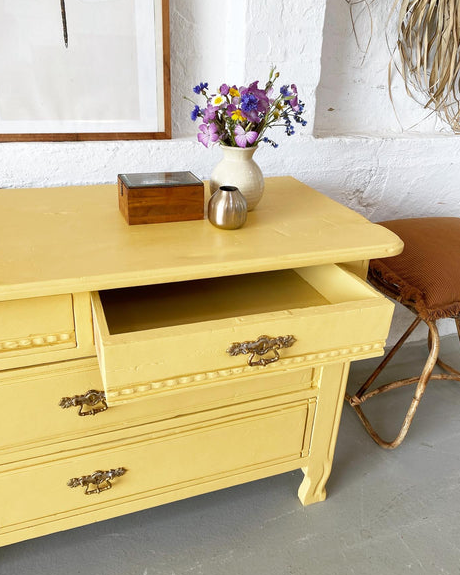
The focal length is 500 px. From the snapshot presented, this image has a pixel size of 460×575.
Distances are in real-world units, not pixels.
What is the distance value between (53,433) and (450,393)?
1648mm

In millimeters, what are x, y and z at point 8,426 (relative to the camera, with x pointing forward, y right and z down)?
(1078, -484, 304)

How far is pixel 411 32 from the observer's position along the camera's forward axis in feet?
5.90

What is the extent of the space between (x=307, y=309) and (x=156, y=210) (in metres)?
0.46

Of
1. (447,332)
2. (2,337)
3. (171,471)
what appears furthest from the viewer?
(447,332)

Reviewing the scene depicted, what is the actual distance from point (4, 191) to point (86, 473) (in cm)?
80

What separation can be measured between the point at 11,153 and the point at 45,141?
0.35ft

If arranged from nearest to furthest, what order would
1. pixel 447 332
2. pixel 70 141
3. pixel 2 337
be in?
pixel 2 337
pixel 70 141
pixel 447 332

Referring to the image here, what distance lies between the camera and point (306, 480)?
4.91ft

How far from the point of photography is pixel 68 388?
1.09m

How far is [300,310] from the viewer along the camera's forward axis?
3.39 feet

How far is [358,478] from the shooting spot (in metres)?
1.64

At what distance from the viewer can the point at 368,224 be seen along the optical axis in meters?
1.30

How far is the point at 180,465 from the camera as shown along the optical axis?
1.28 meters

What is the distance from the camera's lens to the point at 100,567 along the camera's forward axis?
52.1 inches

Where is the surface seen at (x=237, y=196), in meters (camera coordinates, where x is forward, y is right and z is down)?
(1.19, 0.02, -0.22)

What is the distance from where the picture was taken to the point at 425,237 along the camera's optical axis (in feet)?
5.52

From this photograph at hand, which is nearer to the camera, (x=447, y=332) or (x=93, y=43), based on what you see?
(x=93, y=43)

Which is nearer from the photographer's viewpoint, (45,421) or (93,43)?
(45,421)

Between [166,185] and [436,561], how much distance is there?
1.26 m

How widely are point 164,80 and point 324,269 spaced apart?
2.60 ft

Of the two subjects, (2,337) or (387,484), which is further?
(387,484)

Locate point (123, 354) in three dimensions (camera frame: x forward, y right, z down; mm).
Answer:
(894, -193, 121)
